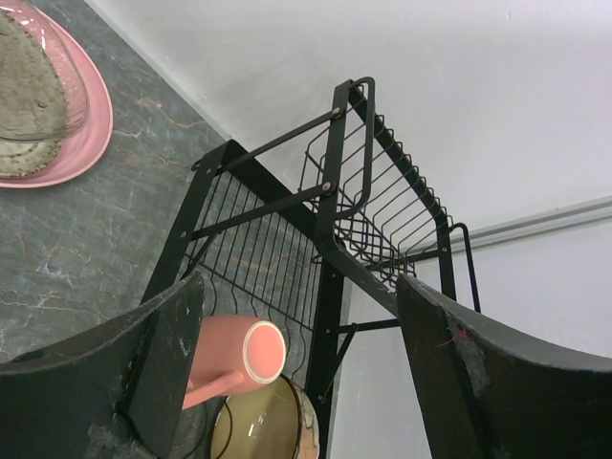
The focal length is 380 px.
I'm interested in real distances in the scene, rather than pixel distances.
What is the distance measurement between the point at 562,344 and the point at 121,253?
58.8 centimetres

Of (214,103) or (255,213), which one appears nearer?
(255,213)

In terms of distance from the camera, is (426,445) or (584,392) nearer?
(584,392)

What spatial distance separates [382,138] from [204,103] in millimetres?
284

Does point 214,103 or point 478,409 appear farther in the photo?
point 214,103

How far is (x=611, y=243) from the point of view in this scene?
556mm

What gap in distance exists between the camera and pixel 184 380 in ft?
0.404

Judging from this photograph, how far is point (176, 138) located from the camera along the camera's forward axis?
0.503m

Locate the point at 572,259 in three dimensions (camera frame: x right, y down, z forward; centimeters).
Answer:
(41.7, 4.6, 57.5)

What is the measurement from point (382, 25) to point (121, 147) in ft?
1.117

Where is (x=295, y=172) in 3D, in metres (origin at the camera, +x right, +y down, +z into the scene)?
(-0.016, -0.100, 0.653)

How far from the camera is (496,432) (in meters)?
0.073

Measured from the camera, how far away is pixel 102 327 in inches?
3.63

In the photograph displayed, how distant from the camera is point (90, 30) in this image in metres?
0.443

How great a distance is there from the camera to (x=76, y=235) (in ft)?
1.216

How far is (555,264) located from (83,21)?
0.740 metres

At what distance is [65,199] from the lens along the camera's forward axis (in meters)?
0.371

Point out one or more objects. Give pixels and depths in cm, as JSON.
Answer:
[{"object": "dish rack", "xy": [335, 172], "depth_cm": 30.4}, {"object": "salmon-pink mug", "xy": [234, 359], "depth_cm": 33.4}, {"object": "amber-brown bowl", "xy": [258, 426], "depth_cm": 41.8}]
